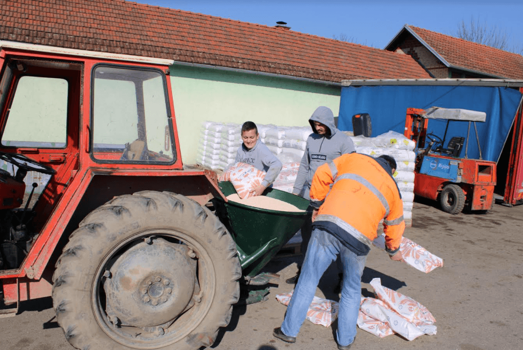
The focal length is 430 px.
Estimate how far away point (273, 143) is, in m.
8.20
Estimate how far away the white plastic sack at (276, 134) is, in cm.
823.4
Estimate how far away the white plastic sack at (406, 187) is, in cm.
768.0
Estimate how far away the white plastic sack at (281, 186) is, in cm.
618.8
